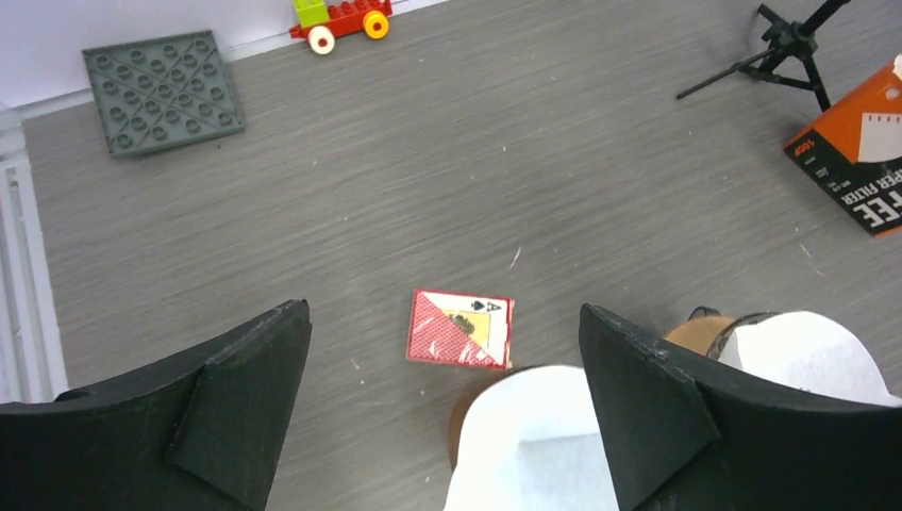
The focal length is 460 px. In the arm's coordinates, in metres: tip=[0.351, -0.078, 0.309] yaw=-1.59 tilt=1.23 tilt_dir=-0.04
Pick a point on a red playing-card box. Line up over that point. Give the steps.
Red playing-card box: at (462, 324)
Spot straight below the gripper: (433, 387)
Gap right in the picture ≈ 0.025 m
Gap up in the picture ≈ 0.054 m
Picture right, in the arm's axes = (cos(yaw), sin(yaw)) = (cos(-1.59), sin(-1.59)) = (-0.019, -1.000)
Picture up, in the arm's axes = (-sin(yaw), cos(yaw)) = (1.000, -0.019)
Move = gap right * picture right + gap up * picture up = 0.025 * (-0.019, -1.000) + 0.054 * (1.000, -0.019) = (0.054, -0.026) m
Target = tip + move = (0.351, -0.078) + (0.054, -0.026) = (0.405, -0.104) m
Length of the move = sqrt(0.054^2 + (-0.026)^2) = 0.060 m
Lined up before the move (within 0.02 m)? 0.060 >= 0.02, so no
